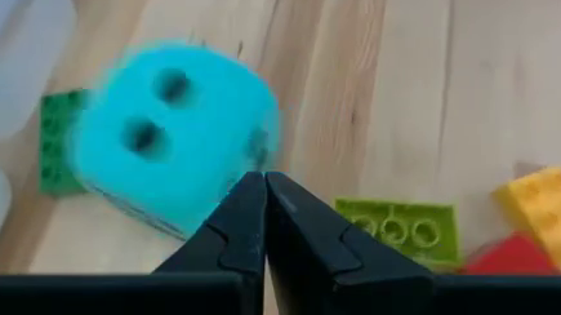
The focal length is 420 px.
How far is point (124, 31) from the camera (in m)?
0.308
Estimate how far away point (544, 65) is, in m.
0.273
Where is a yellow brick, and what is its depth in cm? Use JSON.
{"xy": [546, 207], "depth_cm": 21.7}
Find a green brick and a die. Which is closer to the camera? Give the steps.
Green brick: at (62, 103), depth ≈ 26.2 cm
Die: at (177, 127), depth ≈ 18.0 cm
Comparison: 18.0 < 26.2
Closer: die
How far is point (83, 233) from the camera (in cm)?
24.8
